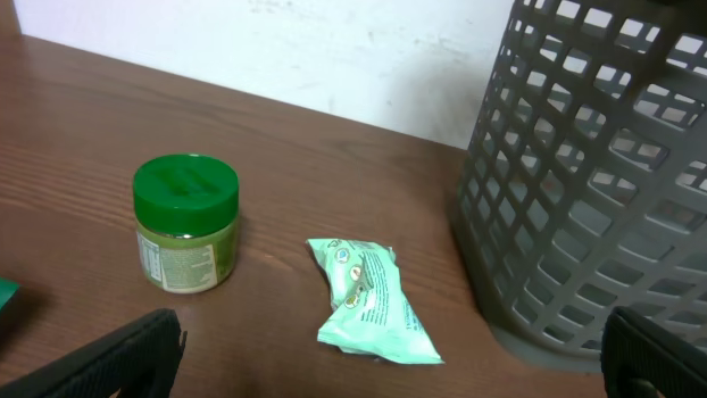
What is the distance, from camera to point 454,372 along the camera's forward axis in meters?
0.270

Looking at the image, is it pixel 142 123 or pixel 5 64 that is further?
pixel 5 64

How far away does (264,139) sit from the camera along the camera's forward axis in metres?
0.488

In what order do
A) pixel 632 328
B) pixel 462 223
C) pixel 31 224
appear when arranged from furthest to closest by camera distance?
pixel 462 223 → pixel 31 224 → pixel 632 328

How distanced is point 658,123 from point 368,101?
45.7 centimetres

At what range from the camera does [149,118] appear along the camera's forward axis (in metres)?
0.462

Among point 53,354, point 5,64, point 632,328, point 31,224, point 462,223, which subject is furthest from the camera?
point 5,64

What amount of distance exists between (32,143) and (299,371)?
35.5 cm

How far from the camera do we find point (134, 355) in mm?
76

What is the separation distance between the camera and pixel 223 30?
55.0cm

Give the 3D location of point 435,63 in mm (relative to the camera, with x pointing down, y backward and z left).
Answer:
(-203, -551, -123)

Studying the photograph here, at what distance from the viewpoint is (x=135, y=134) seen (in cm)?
42.7

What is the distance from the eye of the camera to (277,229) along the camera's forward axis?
0.353 metres

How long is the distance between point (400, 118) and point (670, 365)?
566 millimetres

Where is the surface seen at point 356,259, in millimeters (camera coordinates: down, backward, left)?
(46, -279, -2)

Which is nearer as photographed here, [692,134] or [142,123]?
[692,134]

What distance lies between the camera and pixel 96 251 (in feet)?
0.928

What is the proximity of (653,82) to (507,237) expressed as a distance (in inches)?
5.58

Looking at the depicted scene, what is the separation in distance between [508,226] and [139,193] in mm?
258

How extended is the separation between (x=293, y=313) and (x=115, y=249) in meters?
0.149

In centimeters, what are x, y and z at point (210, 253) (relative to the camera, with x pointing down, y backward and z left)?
(3.7, -25.3, 9.8)

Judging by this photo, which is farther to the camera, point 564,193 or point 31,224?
point 31,224

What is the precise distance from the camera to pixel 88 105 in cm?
45.6
